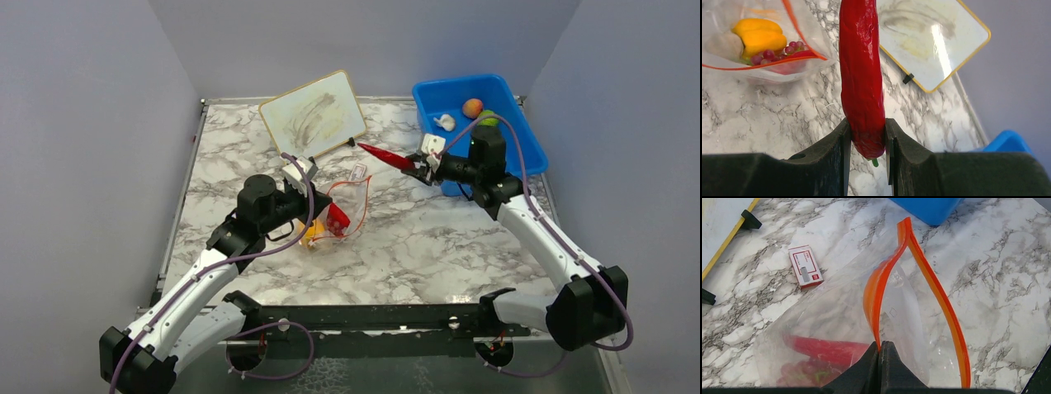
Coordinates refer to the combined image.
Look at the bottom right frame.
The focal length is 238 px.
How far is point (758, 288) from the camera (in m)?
0.365
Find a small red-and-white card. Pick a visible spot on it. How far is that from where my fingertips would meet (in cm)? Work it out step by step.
Where the fingertips would meet: pixel (881, 346), depth: about 14.9 cm
Small red-and-white card: pixel (805, 266), depth: about 38.0 cm
Forward = object depth - fingertip depth = 38.0 - 14.9 = 23.1 cm
Right of the fingertips: about -13.3 cm
Down from the fingertips: about -10.0 cm
Distance = sqrt(forward^2 + right^2 + down^2) = sqrt(23.1^2 + (-13.3)^2 + (-10.0)^2) = 28.5 cm
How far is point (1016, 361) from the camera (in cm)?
41.0
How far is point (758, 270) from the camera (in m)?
0.376
